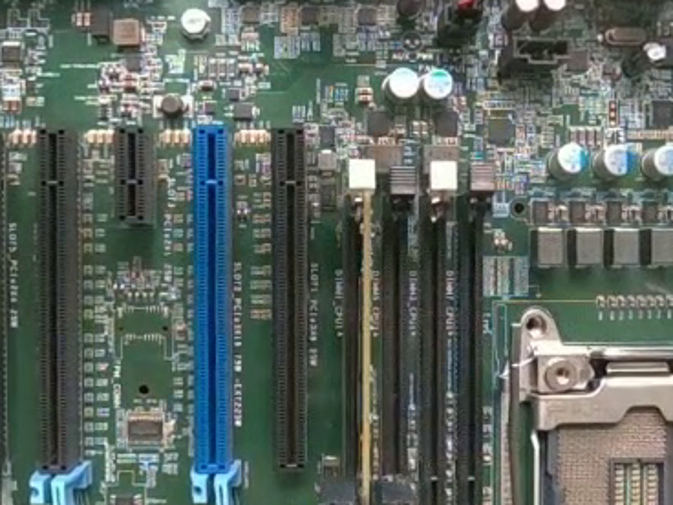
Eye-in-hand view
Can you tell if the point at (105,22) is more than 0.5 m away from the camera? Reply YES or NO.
NO.
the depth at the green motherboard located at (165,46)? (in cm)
It's about 19.6 cm away.
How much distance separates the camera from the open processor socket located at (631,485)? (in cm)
19.9 cm.
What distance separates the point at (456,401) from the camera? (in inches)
About 7.8 in.
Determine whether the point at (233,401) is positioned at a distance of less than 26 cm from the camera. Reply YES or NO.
YES.
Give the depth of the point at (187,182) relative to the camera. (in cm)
I'd say 19.6 cm.
